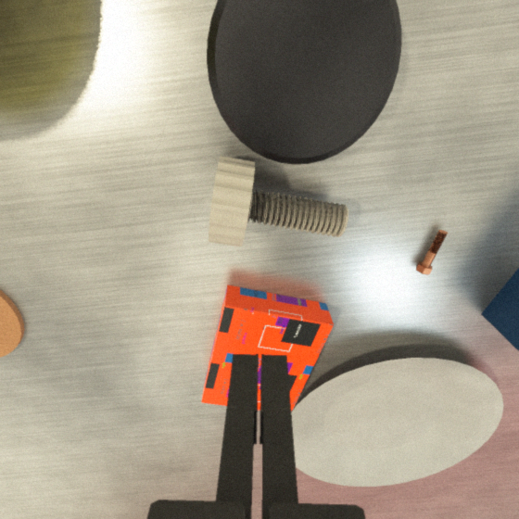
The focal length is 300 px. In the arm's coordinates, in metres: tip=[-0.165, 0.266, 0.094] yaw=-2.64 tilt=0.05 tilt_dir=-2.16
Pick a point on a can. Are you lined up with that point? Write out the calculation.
Can: at (302, 72)
Where the gripper would land: (254, 218)
Error right in the image ≈ 0.020 m
Error up in the image ≈ 0.082 m
Image right, in the arm's axes = (cos(yaw), sin(yaw)) = (cos(-2.64), sin(-2.64)) = (-0.877, -0.481)
Image up, in the arm's axes = (-sin(yaw), cos(yaw)) = (0.481, -0.877)
Move = error right * image right + error up * image up = 0.020 * (-0.877, -0.481) + 0.082 * (0.481, -0.877) = (0.022, -0.082) m
New position = tip + move = (-0.165, 0.266) + (0.022, -0.082) = (-0.143, 0.184) m
Distance to move = sqrt(0.022^2 + (-0.082)^2) = 0.085 m
Lined up (within 0.02 m)? 0.085 >= 0.02, so no
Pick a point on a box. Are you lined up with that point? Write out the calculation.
Box: at (266, 335)
Where the gripper would land: (254, 218)
Error right in the image ≈ 0.009 m
Error up in the image ≈ -0.080 m
Image right, in the arm's axes = (cos(yaw), sin(yaw)) = (cos(-2.64), sin(-2.64)) = (-0.877, -0.481)
Image up, in the arm's axes = (-sin(yaw), cos(yaw)) = (0.481, -0.877)
Move = error right * image right + error up * image up = 0.009 * (-0.877, -0.481) + (-0.080) * (0.481, -0.877) = (-0.046, 0.066) m
New position = tip + move = (-0.165, 0.266) + (-0.046, 0.066) = (-0.211, 0.332) m
Distance to move = sqrt((-0.046)^2 + 0.066^2) = 0.080 m
Lined up (within 0.02 m)? 0.080 >= 0.02, so no
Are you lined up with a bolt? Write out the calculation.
Bolt: at (264, 207)
Where the gripper would land: (254, 218)
Error right in the image ≈ 0.005 m
Error up in the image ≈ 0.019 m
Image right, in the arm's axes = (cos(yaw), sin(yaw)) = (cos(-2.64), sin(-2.64)) = (-0.877, -0.481)
Image up, in the arm's axes = (-sin(yaw), cos(yaw)) = (0.481, -0.877)
Move = error right * image right + error up * image up = 0.005 * (-0.877, -0.481) + 0.019 * (0.481, -0.877) = (0.005, -0.019) m
New position = tip + move = (-0.165, 0.266) + (0.005, -0.019) = (-0.160, 0.247) m
Distance to move = sqrt(0.005^2 + (-0.019)^2) = 0.01965 m
Lined up (within 0.02 m)? 0.01965 < 0.02, so yes
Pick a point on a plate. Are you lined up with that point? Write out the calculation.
Plate: at (394, 422)
Where the gripper would land: (254, 218)
Error right in the image ≈ 0.147 m
Error up in the image ≈ -0.224 m
Image right, in the arm's axes = (cos(yaw), sin(yaw)) = (cos(-2.64), sin(-2.64)) = (-0.877, -0.481)
Image up, in the arm's axes = (-sin(yaw), cos(yaw)) = (0.481, -0.877)
Move = error right * image right + error up * image up = 0.147 * (-0.877, -0.481) + (-0.224) * (0.481, -0.877) = (-0.237, 0.126) m
New position = tip + move = (-0.165, 0.266) + (-0.237, 0.126) = (-0.402, 0.392) m
Distance to move = sqrt((-0.237)^2 + 0.126^2) = 0.268 m
Lined up (within 0.02 m)? 0.268 >= 0.02, so no
